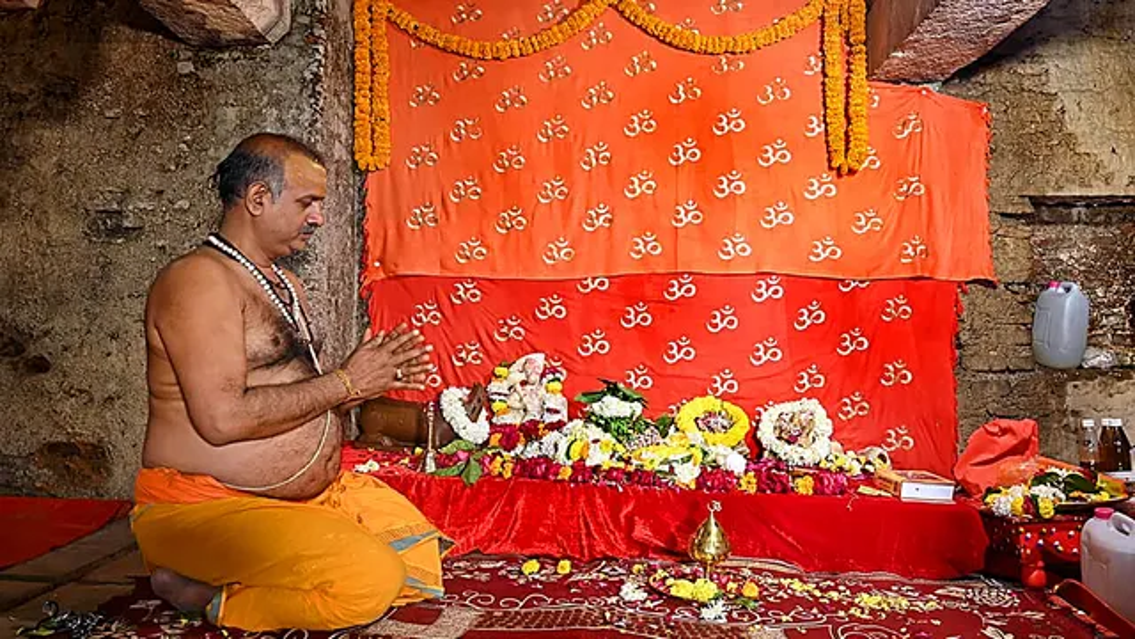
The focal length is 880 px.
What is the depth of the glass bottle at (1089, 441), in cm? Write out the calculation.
Opposite edges: (1089, 418), (1088, 469)
Physical span: about 28.1 cm
Apparent span = sqrt((1089 - 1088)^2 + (469 - 418)^2) = 51 px
Distance = focal length * physical span / apparent span = 880 * 28.1 / 51 = 484.9 cm
